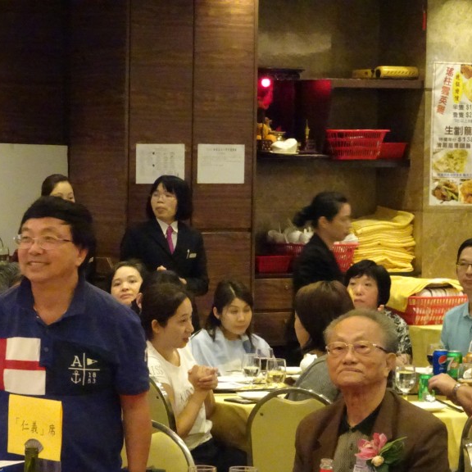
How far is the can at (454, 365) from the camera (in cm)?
847.4
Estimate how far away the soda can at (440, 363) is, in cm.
880.0
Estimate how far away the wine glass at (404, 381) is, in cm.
775.5
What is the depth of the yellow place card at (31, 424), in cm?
480.0
